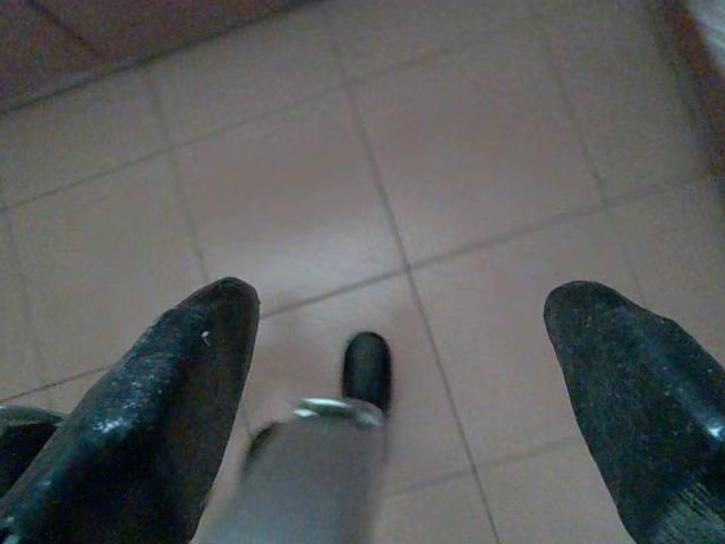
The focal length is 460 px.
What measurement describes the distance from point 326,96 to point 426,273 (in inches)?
12.44

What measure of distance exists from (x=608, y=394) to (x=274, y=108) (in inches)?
28.26

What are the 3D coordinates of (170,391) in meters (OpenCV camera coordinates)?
(-0.026, 0.017, 0.062)

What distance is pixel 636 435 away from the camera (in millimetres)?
69

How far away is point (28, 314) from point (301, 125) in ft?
1.73

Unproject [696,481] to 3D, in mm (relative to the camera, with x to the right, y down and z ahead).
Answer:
(43, 28, 58)

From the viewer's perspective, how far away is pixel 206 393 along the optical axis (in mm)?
71

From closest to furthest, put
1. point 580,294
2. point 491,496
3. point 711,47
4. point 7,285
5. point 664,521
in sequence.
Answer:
1. point 664,521
2. point 580,294
3. point 711,47
4. point 491,496
5. point 7,285

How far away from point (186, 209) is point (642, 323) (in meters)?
0.72

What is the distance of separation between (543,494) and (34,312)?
0.81 meters

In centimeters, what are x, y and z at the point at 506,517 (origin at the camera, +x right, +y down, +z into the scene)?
(19.7, 34.4, 61.5)

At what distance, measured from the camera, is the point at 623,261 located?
2.059 ft

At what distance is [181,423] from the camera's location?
64 millimetres

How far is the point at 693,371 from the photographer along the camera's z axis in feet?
0.20

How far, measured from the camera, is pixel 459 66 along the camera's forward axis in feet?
2.18

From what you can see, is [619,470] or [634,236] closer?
[619,470]

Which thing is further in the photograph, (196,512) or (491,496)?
(491,496)

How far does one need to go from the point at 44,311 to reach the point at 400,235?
0.57 metres

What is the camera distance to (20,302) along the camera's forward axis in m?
0.72

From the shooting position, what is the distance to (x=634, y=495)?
69mm

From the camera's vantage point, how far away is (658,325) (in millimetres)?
71

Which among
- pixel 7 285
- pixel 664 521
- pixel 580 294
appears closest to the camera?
pixel 664 521
